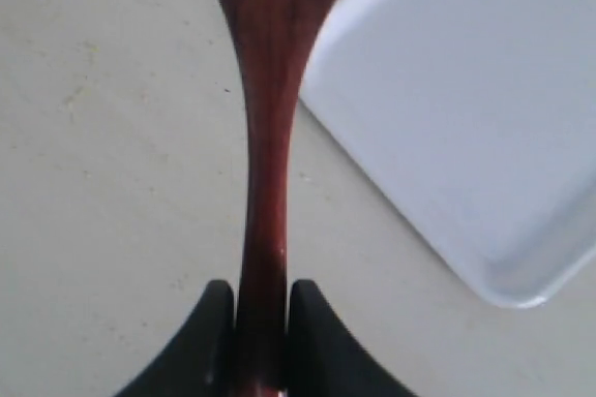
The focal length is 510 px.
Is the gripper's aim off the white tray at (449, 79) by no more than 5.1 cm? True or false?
false
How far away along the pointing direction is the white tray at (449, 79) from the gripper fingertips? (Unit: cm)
Roughly 17.4 cm.
